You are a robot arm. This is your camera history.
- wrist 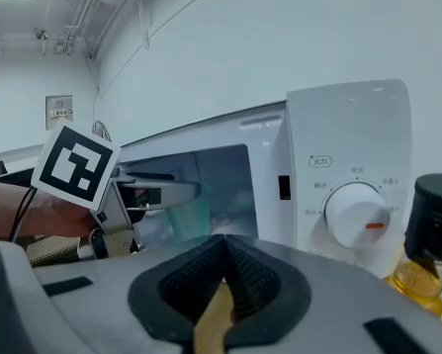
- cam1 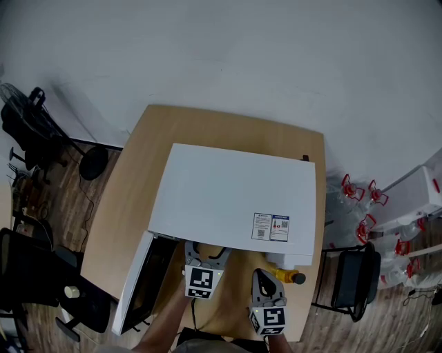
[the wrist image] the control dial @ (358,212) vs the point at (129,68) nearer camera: the control dial @ (358,212)
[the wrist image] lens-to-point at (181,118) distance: 1022 mm
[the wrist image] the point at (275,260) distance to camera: 75 mm
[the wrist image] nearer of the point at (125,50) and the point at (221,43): the point at (221,43)
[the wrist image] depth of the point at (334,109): 68 mm
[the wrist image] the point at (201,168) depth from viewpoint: 504 mm
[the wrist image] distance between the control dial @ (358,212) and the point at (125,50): 2240 mm
